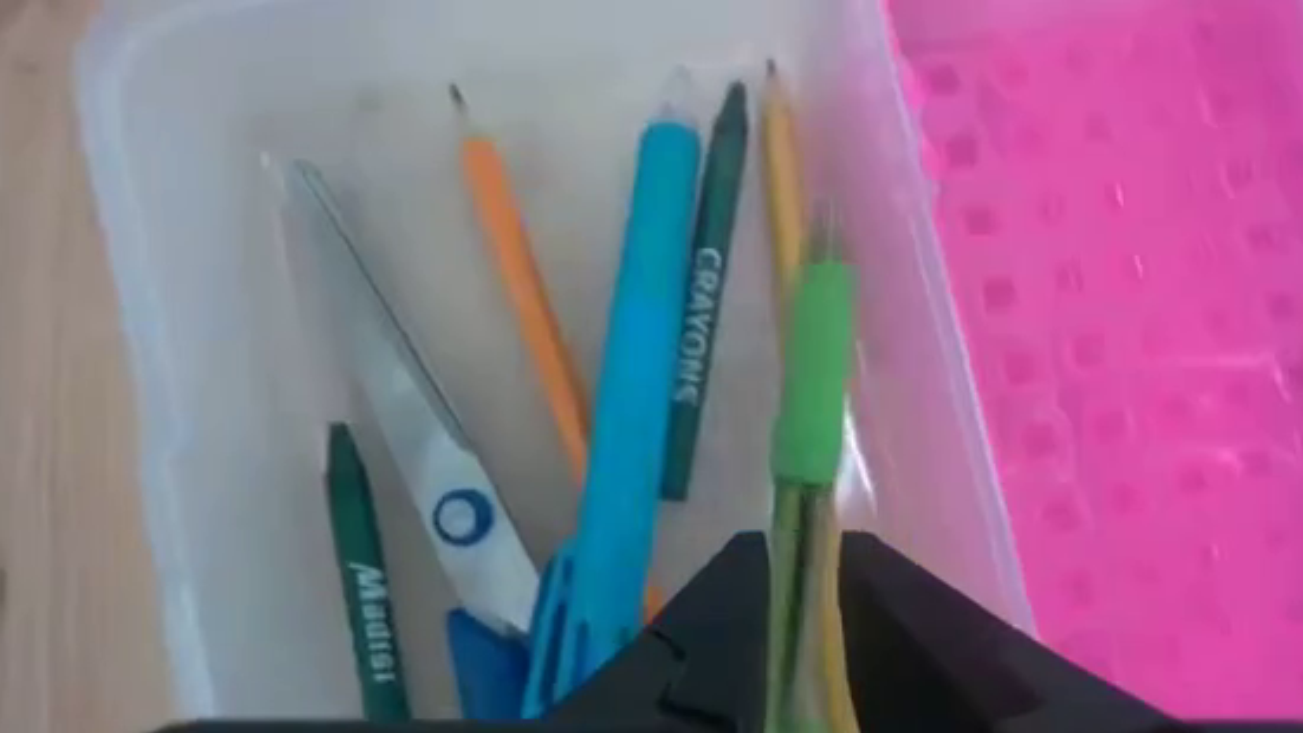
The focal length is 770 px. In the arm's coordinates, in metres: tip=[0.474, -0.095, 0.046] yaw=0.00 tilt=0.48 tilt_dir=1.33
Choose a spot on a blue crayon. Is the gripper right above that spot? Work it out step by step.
Blue crayon: at (646, 355)
Going straight down, the gripper lands at: (749, 544)
Gap right in the image ≈ -0.022 m
Gap up in the image ≈ 0.035 m
Image right, in the arm's axes = (cos(yaw), sin(yaw)) = (cos(0.00), sin(0.00)) = (1.000, 0.000)
Image up, in the arm's axes = (-sin(yaw), cos(yaw)) = (0.000, 1.000)
Move = gap right · image right + gap up · image up = -0.022 · (1.000, 0.000) + 0.035 · (0.000, 1.000) = (-0.022, 0.035) m
Goal = tip + move = (0.474, -0.095) + (-0.022, 0.035) = (0.452, -0.060) m
Length of the move = √((-0.022)² + 0.035²) = 0.041 m
Lined up (within 0.02 m)? 0.041 ≥ 0.02, so no
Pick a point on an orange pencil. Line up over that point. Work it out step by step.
Orange pencil: at (521, 261)
Going straight down, the gripper lands at: (749, 544)
Gap right in the image ≈ -0.047 m
Gap up in the image ≈ 0.056 m
Image right, in the arm's axes = (cos(yaw), sin(yaw)) = (cos(0.00), sin(0.00)) = (1.000, 0.000)
Image up, in the arm's axes = (-sin(yaw), cos(yaw)) = (0.000, 1.000)
Move = gap right · image right + gap up · image up = -0.047 · (1.000, 0.000) + 0.056 · (0.000, 1.000) = (-0.047, 0.056) m
Goal = tip + move = (0.474, -0.095) + (-0.047, 0.056) = (0.427, -0.039) m
Length of the move = √((-0.047)² + 0.056²) = 0.073 m
Lined up already (within 0.02 m)? 0.073 ≥ 0.02, so no
